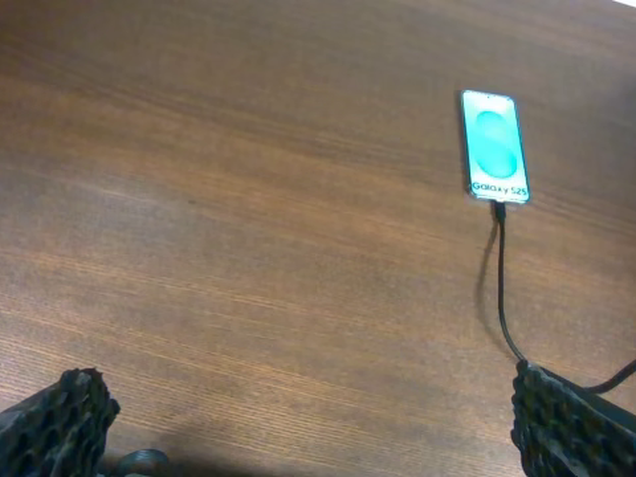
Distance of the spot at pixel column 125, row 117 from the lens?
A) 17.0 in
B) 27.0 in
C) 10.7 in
A
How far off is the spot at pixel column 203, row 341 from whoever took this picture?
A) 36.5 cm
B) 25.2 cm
A
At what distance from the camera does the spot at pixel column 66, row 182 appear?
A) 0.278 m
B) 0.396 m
B
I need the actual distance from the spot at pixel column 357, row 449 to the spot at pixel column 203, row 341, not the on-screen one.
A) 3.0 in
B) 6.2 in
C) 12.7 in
B
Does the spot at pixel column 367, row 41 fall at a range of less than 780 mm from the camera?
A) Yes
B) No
A
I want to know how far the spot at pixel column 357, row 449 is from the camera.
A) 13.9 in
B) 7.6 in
A
